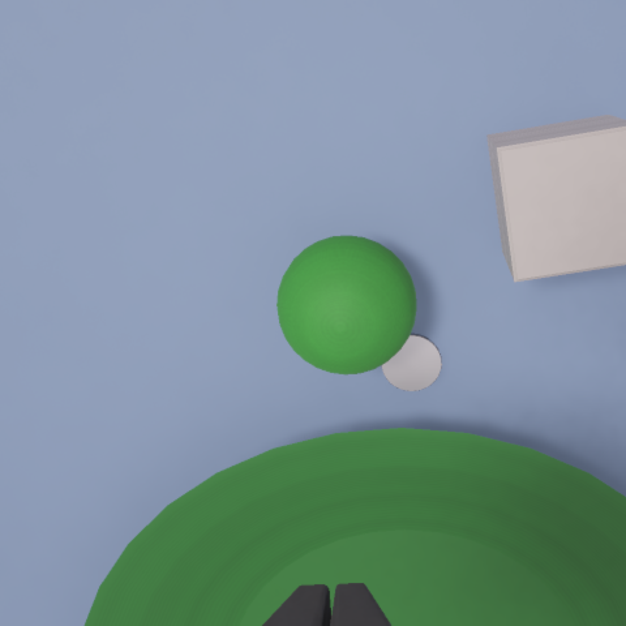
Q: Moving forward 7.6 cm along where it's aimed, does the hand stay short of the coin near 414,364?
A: Yep.
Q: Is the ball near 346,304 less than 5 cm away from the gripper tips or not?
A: Nope.
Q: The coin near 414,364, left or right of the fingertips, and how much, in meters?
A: right by 0.013
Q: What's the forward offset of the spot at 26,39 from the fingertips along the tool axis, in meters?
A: 0.157
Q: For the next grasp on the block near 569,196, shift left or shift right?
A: right
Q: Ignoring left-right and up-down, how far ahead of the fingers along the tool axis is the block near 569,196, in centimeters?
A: 11.5
